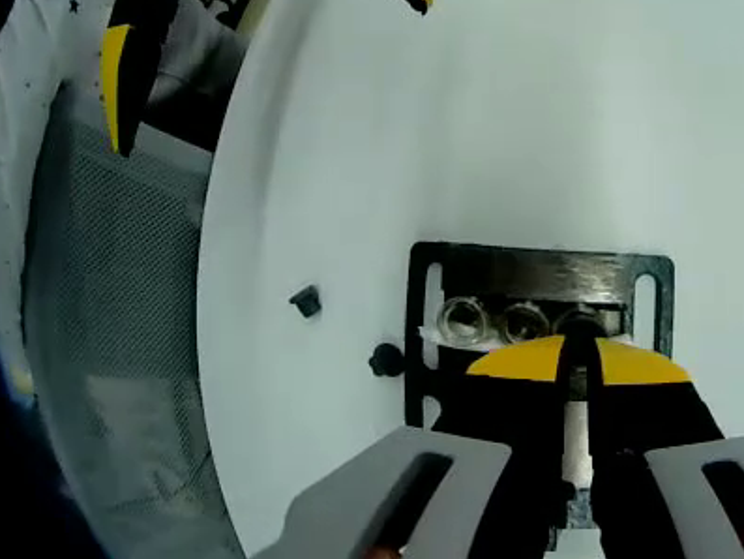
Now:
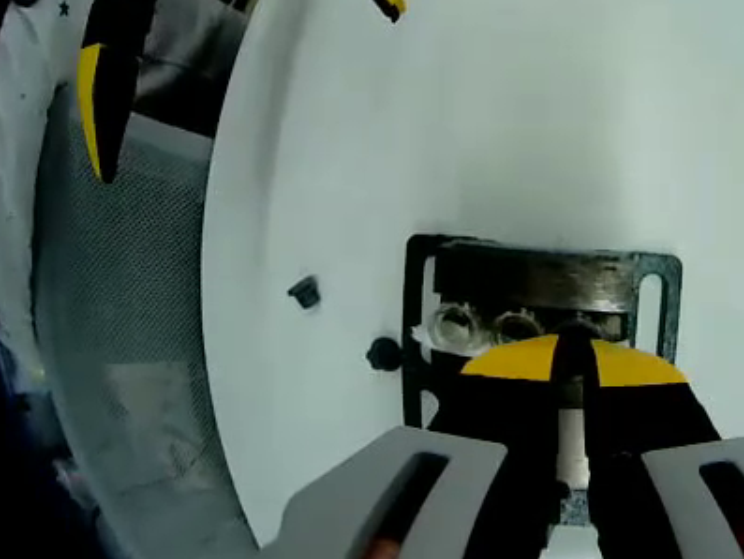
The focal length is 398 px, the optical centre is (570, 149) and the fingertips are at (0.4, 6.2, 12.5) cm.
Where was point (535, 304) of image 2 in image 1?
[540, 298]
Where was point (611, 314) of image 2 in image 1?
[612, 306]
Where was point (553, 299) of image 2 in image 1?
[557, 292]
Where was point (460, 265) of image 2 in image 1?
[463, 267]
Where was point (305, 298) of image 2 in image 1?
[307, 306]
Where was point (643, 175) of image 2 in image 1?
[634, 182]
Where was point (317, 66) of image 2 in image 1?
[320, 80]
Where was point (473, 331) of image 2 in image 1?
[480, 326]
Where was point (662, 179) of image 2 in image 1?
[651, 186]
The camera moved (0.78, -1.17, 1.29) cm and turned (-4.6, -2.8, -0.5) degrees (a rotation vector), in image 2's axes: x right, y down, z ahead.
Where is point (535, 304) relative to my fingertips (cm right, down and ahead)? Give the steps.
Same point in image 1: (540, 298)
Lens distortion: small
Without the rotation = (540, 298) rotated by (4.6, 2.8, 0.5) degrees = (559, 262)
Parallax in y = 262 - 304 = -42 px
Pixels from centre = 262 - 149 = 113 px
Depth = (focal length · move down - pixels from centre · move ahead) / parallax = (398 · (-1.17) - 113 · 1.29) / (-42) = (-465.66 - 145.77) / (-42) = -611.43 / (-42) = 14.6 cm
Right of the camera ≈ -1.4 cm
Down from the camera ≈ 6.0 cm
Offset = (right, down, depth) - fingertips = (-1.4, 6.0, 14.6) - (0.4, 6.2, 12.5) = (-1.8, -0.2, 2.1) cm
If I closed now, would that point be between the fingertips? no
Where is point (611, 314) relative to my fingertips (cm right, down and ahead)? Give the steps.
Same point in image 1: (612, 306)
Lens distortion: small
Without the rotation = (612, 306) rotated by (4.6, 2.8, 0.5) degrees = (629, 271)
Parallax in y = 271 - 314 = -43 px
Pixels from centre = 271 - 149 = 122 px
Depth = (focal length · move down - pixels from centre · move ahead) / parallax = (398 · (-1.17) - 122 · 1.29) / (-43) = (-465.66 - 157.38) / (-43) = -623.04 / (-43) = 14.5 cm
Right of the camera ≈ 1.6 cm
Down from the camera ≈ 6.4 cm
Offset = (right, down, depth) - fingertips = (1.6, 6.4, 14.5) - (0.4, 6.2, 12.5) = (1.2, 0.2, 2.0) cm
If I closed now, would that point be between the fingertips? no
